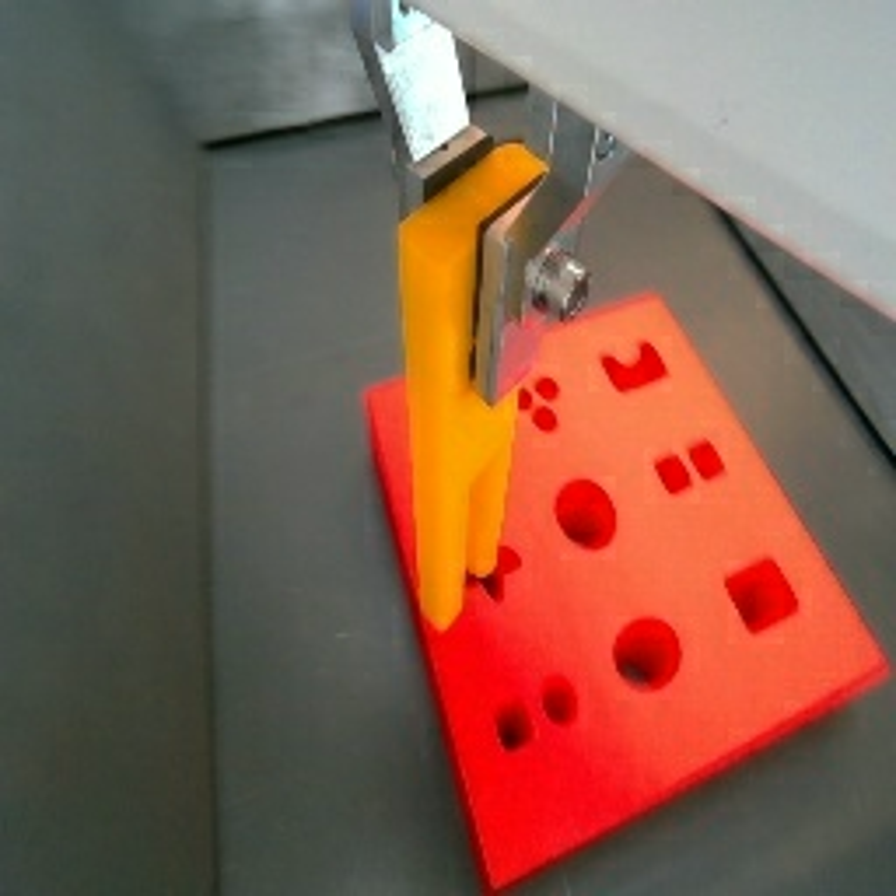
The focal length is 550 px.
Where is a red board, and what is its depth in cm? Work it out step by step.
Position in the image: (666, 596)
Opposite edges: (426, 644), (763, 465)
Size in the image = √((763 - 426)² + (644 - 465)²) = 382 px
Real size ≈ 22.8 cm
Distance from the camera = focal length · real size / size in the image = 550 · 22.8 / 382 = 32.8 cm
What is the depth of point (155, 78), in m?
0.555
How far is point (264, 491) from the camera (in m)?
0.391
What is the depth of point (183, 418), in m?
0.396
